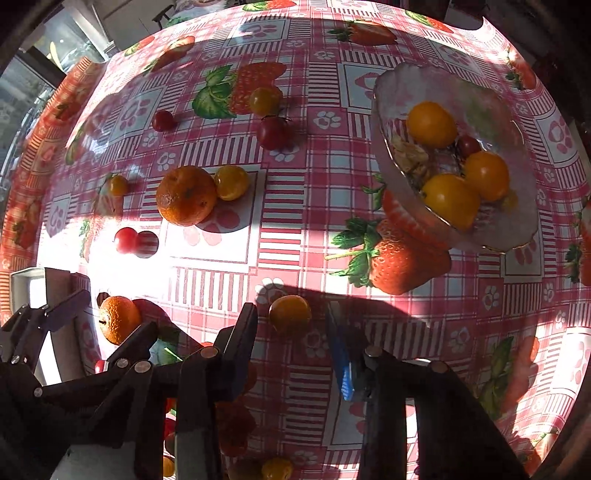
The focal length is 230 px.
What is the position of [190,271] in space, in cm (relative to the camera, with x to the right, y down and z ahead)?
(-6.5, 1.3, 13.9)

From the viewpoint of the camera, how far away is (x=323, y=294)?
0.127m

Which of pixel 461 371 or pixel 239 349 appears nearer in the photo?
pixel 239 349

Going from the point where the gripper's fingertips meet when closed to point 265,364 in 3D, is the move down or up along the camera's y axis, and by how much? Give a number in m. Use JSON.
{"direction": "down", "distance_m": 0.032}

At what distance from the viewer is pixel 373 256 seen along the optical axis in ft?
0.416

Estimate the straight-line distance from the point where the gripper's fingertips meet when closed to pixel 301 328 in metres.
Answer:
0.017

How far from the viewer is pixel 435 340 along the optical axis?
0.114 metres

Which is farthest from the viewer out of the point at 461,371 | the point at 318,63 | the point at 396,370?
the point at 318,63

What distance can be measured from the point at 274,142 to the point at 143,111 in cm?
17.0

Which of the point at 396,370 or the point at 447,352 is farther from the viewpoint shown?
the point at 447,352

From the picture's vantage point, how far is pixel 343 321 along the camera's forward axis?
9.8 cm

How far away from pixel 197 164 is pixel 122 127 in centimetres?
14.1

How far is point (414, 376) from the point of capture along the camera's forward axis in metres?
0.065

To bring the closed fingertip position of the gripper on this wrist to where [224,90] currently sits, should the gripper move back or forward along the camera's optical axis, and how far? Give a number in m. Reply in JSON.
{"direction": "forward", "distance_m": 0.029}

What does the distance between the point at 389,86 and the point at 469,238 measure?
92 millimetres

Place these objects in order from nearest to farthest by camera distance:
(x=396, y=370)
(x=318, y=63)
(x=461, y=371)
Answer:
(x=396, y=370), (x=461, y=371), (x=318, y=63)

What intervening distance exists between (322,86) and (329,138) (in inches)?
2.26

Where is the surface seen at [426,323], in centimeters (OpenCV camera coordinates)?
(8.4, 4.4, 11.7)

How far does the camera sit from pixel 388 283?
123mm

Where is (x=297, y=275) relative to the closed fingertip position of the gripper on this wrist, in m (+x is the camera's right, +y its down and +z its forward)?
(0.003, -0.023, 0.001)

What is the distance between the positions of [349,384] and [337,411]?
0.231ft

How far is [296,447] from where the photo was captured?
11.4 cm

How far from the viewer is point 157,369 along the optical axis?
2.78 inches

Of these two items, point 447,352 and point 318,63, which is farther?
point 318,63

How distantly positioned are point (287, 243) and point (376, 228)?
54mm

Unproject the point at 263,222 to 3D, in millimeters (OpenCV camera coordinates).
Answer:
(-16, -18, 137)

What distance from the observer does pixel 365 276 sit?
0.413 feet
